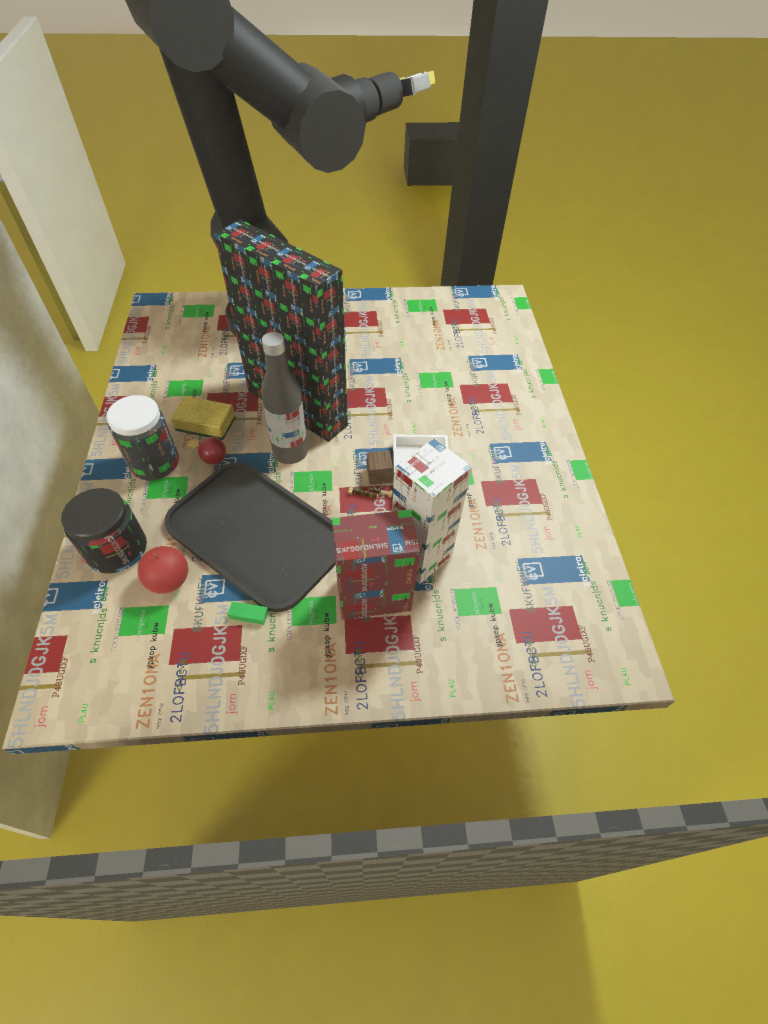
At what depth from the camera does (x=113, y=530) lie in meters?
0.79

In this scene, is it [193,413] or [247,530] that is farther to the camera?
[193,413]

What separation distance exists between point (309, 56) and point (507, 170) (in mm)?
3104

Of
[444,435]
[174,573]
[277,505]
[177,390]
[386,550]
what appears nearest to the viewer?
[386,550]

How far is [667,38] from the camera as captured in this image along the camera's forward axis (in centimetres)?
420.5

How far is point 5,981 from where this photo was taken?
105.4 centimetres

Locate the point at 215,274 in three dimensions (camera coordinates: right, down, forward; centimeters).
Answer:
(-67.9, -95.7, 235.4)

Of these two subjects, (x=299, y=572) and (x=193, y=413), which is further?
(x=193, y=413)

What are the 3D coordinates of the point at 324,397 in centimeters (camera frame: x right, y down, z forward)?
(-9.4, -18.1, 92.4)

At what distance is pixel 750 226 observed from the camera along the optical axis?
2683mm

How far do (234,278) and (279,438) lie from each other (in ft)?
0.81

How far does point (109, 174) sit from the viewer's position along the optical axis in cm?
281.6

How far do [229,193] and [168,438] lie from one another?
40.9 centimetres

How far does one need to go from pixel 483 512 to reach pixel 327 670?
0.35 m

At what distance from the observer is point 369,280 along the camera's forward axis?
2357 mm

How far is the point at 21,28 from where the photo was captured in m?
1.67

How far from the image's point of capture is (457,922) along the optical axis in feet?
3.68
